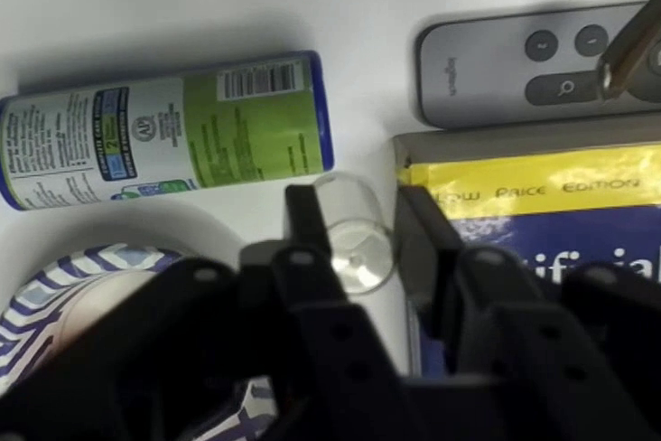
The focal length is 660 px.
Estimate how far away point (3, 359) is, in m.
0.311
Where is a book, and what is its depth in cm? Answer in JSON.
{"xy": [609, 184], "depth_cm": 25.2}
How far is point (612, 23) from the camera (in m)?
0.270
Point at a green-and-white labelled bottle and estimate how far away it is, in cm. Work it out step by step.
Position in the image: (159, 127)
Edges: (104, 84), (120, 199)
Apparent size = √((120 − 104)² + (199 − 84)²) = 116 px
Physical size ≈ 4.7 cm
Depth = focal length × physical size / apparent size = 660 × 4.7 / 116 = 26.7 cm
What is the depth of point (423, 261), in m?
0.142
